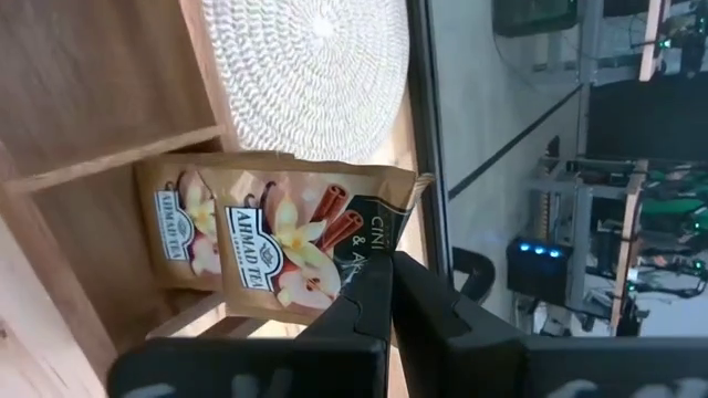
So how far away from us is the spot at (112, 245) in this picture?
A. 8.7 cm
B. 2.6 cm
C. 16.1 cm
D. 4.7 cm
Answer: C.
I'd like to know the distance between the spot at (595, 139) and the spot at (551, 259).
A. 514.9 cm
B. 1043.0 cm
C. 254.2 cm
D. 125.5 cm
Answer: D.
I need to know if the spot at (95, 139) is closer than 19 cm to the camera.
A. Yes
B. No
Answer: A.
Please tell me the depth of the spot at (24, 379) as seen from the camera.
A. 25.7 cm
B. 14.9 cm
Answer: B.
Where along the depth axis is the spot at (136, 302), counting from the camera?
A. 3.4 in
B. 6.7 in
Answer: B.
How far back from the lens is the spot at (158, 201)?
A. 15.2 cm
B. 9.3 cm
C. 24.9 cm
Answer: A.
